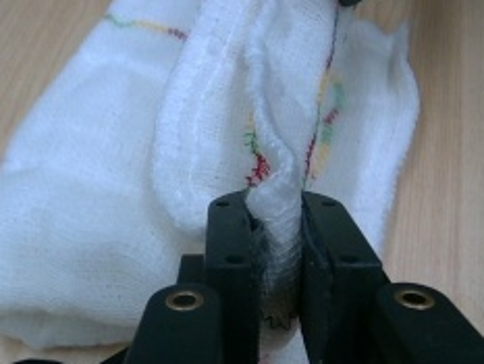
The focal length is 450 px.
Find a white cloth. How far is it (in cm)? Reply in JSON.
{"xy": [113, 202], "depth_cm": 10.9}
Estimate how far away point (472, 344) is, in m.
0.063
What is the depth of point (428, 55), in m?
0.198
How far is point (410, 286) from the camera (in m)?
0.077
